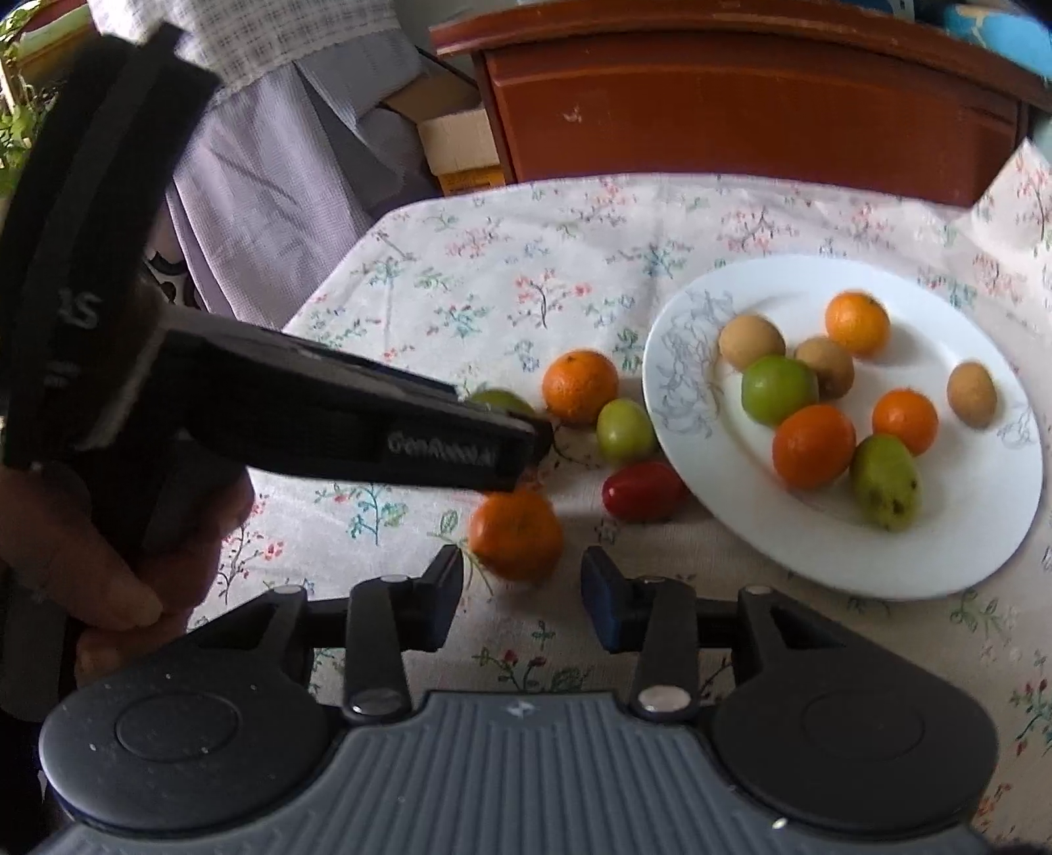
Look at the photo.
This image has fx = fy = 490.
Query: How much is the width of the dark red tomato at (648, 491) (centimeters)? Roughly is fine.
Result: approximately 2 cm
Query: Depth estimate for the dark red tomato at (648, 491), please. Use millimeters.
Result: approximately 170 mm
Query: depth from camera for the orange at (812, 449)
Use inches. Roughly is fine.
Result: approximately 6 in
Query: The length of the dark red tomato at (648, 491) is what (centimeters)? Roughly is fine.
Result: approximately 3 cm
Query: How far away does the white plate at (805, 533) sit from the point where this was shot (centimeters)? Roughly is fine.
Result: approximately 15 cm
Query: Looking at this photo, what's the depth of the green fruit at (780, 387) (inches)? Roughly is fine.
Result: approximately 7 in
